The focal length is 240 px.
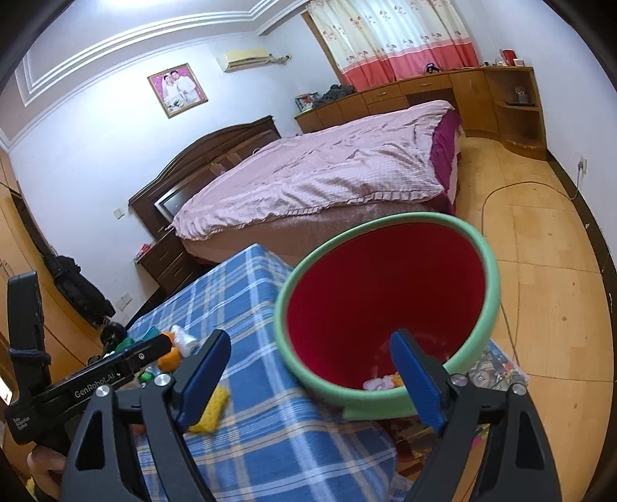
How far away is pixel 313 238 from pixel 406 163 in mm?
404

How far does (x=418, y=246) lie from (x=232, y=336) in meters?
0.28

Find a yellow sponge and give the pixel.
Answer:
(212,409)

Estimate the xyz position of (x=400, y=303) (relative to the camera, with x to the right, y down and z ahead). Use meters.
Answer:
(0.154, 0.060, 0.379)

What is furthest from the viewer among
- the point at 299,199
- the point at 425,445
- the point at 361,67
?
the point at 361,67

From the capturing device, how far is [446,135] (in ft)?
3.30

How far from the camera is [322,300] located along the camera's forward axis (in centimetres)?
33.4

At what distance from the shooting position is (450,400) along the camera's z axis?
0.207 feet

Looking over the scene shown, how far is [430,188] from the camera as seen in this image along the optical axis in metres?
0.53

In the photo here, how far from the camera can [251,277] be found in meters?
0.41

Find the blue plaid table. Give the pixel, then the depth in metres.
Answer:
(255, 294), 0.363 metres

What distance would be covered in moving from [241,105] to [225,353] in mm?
3259

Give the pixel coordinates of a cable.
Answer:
(506, 185)

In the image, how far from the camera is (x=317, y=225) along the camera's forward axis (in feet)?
2.54

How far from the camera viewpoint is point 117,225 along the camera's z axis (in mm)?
1639

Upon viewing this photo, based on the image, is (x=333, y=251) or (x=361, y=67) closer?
(x=333, y=251)

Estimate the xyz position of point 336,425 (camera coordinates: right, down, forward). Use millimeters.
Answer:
(27, 157, 198)

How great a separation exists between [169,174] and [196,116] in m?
0.80

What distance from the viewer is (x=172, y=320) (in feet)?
1.41
